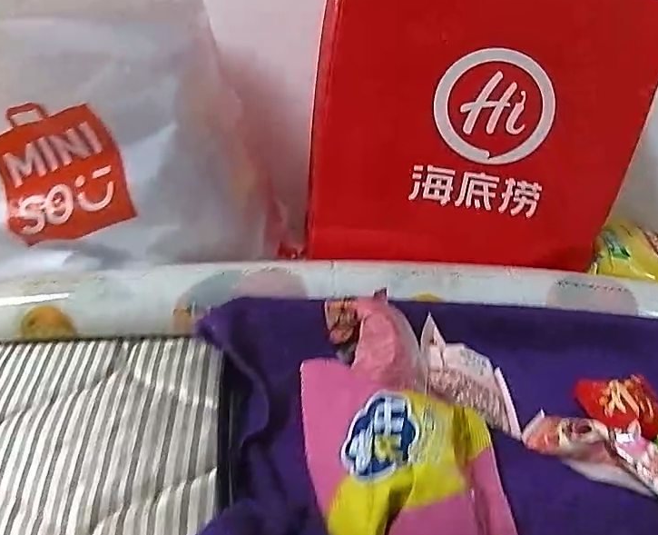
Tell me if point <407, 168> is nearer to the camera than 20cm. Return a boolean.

False

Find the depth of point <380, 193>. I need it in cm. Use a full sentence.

The z-distance from the camera to point <380, 193> is 39.2cm.

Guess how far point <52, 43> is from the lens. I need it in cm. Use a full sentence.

The distance from the camera to point <52, 43> is 26.3cm.

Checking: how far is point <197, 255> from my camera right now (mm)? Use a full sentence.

Point <197, 255> appears at a camera distance of 366mm.

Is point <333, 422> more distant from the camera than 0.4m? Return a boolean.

False

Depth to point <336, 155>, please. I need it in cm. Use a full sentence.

Relative to the camera, point <336, 155> sits at a depth of 37.8cm.

